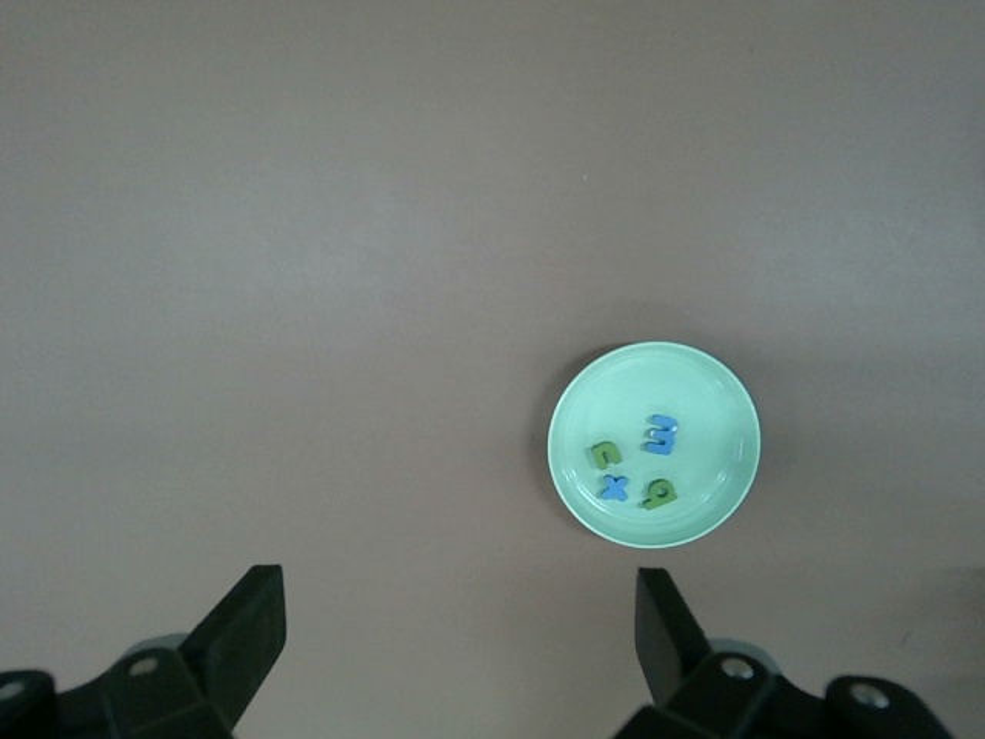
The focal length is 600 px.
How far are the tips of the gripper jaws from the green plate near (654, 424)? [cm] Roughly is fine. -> approx. 45 cm
